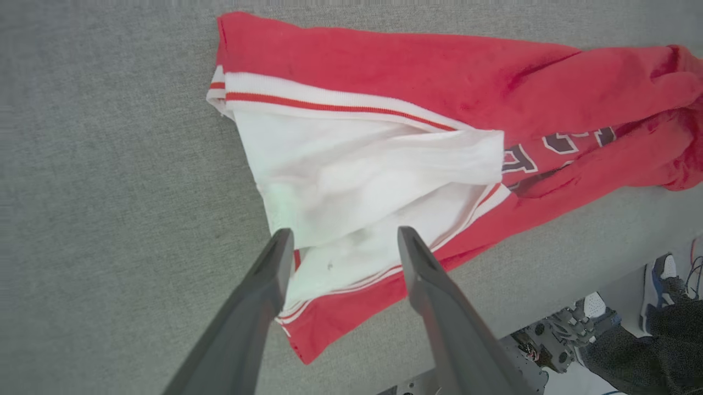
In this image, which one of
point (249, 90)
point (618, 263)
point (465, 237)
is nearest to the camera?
point (249, 90)

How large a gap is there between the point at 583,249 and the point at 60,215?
1.286ft

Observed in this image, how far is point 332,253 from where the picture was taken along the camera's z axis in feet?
0.488

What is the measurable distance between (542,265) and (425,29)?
0.708 ft

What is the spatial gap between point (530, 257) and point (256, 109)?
0.239 meters

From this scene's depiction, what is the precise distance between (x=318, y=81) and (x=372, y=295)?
136 millimetres

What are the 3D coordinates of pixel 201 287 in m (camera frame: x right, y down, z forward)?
(-0.089, 0.058, 0.159)

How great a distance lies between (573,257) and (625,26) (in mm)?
220

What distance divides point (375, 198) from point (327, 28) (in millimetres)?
97

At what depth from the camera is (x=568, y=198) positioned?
20.8 centimetres

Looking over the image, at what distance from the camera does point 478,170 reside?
0.155 metres

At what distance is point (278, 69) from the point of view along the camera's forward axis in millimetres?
138

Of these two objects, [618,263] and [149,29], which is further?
[618,263]

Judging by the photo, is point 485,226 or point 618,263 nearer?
point 485,226

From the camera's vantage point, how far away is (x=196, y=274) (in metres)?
0.158

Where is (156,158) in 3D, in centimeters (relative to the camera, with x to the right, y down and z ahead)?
(-10.7, -1.8, 14.6)

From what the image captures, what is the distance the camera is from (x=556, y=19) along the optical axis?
202mm

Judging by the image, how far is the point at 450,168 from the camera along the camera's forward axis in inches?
5.95

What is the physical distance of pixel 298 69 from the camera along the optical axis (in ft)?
0.460

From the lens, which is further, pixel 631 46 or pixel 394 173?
pixel 631 46

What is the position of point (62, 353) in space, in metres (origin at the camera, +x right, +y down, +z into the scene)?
(-0.169, 0.096, 0.145)

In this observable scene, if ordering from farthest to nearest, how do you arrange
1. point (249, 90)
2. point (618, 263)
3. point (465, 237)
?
point (618, 263), point (465, 237), point (249, 90)

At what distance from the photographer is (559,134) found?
0.199 meters
